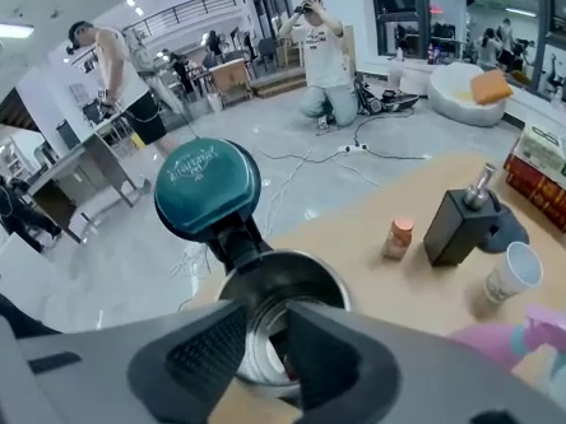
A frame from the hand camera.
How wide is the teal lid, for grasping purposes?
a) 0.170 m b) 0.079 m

b) 0.079 m

